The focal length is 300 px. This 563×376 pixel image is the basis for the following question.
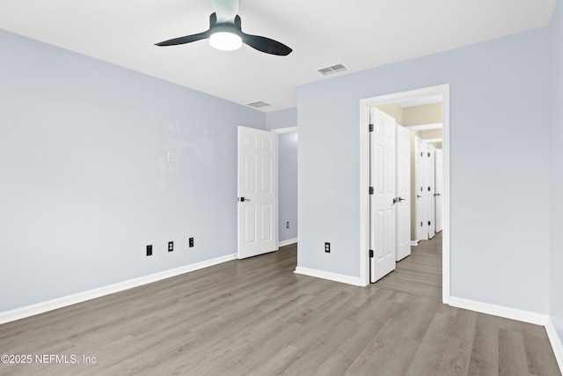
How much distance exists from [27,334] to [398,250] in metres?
4.40

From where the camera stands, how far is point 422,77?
10.1ft

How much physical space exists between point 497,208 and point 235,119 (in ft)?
12.2

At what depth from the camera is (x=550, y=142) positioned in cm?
239

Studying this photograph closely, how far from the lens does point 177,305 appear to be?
291 centimetres

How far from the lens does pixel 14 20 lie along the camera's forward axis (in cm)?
243

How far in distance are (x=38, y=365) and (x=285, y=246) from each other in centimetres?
423

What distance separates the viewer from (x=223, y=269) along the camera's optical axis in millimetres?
4180

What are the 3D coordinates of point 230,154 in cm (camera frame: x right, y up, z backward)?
(-82, 53, -476)

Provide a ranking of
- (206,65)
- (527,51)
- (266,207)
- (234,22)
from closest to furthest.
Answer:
(234,22)
(527,51)
(206,65)
(266,207)

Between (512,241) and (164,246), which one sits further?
(164,246)

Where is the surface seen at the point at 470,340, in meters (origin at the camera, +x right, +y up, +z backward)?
(1.41, -1.14, -2.23)

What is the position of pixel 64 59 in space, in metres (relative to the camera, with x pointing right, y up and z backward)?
(-2.15, 1.27, -2.95)

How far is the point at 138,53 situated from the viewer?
304 cm

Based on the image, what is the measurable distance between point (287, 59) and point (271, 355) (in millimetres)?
2769

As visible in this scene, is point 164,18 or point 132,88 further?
point 132,88

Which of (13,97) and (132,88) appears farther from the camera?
(132,88)

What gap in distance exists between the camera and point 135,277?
3.52 meters

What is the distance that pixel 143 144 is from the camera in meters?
3.63

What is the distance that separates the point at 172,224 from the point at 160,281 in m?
0.72

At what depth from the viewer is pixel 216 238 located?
14.9ft

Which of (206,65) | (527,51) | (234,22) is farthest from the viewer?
(206,65)

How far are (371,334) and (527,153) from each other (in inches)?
78.9
